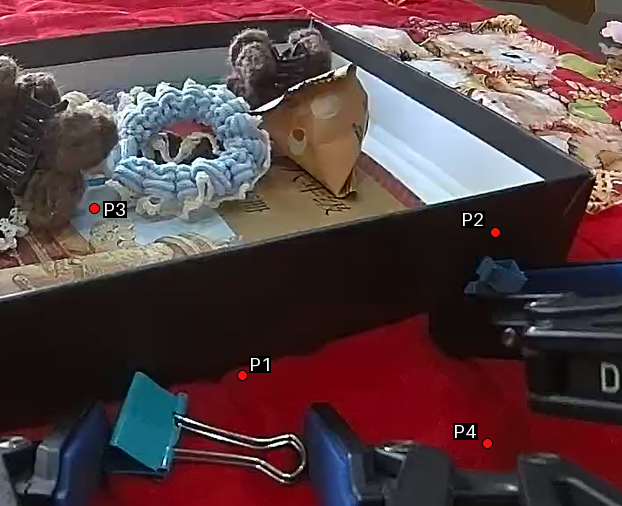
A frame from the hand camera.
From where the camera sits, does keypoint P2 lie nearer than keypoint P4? Nope.
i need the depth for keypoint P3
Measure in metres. ~0.231 metres.
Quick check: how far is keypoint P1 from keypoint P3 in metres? ~0.096 metres.
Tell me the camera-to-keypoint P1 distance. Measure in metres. ~0.178 metres.
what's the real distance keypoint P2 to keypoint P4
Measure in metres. ~0.068 metres.
